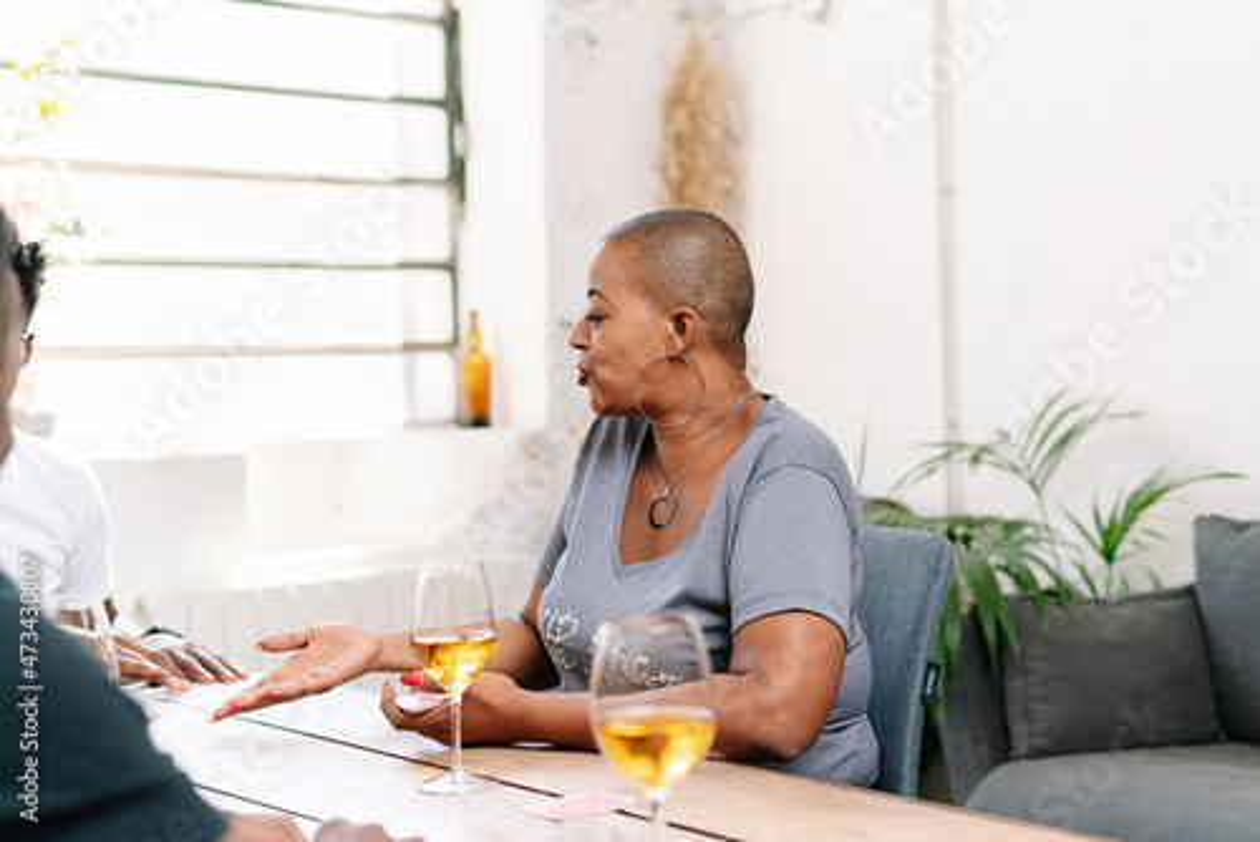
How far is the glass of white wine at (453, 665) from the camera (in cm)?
138.5
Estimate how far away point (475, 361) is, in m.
4.098
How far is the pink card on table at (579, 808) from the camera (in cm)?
127.1
